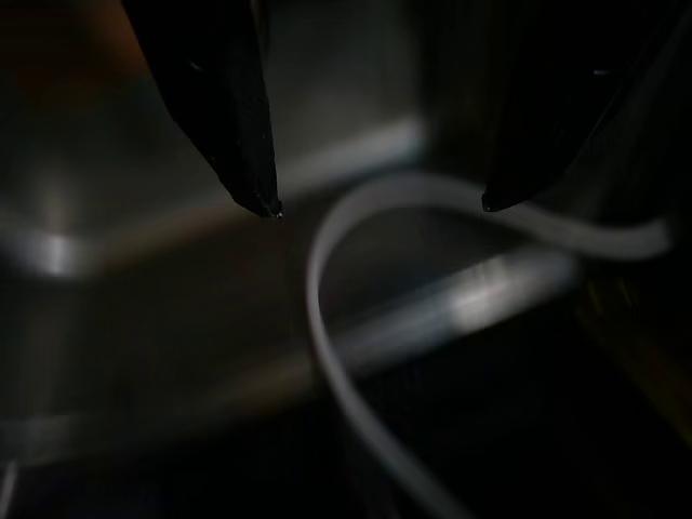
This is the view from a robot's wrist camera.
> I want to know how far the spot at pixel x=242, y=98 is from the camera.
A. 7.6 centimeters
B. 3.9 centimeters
A
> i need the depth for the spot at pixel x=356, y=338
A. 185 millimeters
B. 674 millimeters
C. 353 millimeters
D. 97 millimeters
C
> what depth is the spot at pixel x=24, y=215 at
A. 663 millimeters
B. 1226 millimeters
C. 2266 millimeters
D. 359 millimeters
D
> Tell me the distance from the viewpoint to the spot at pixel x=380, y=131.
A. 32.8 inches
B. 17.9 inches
B
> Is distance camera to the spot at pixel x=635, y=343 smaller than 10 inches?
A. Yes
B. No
B
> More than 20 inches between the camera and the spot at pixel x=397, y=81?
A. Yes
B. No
B
